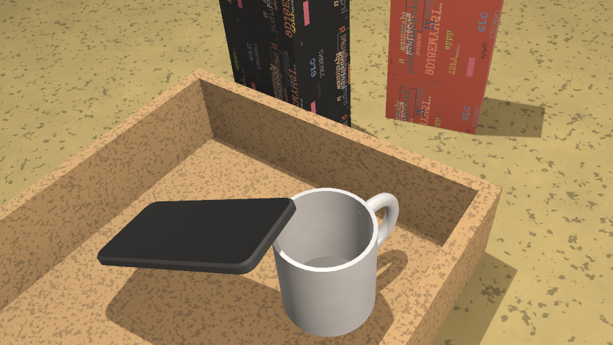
From the viewpoint of this photo, the spot at pixel (x=214, y=111) is 52 cm away.
From the viewpoint of this photo, the mug at (x=328, y=243) is 41 cm away.
From the viewpoint of this photo, the phone at (x=200, y=235) is 35 cm away.
From the viewpoint of this photo, the spot at pixel (x=458, y=91) is 50 cm away.
From the viewpoint of this photo, the spot at pixel (x=122, y=321) is 40 cm away.
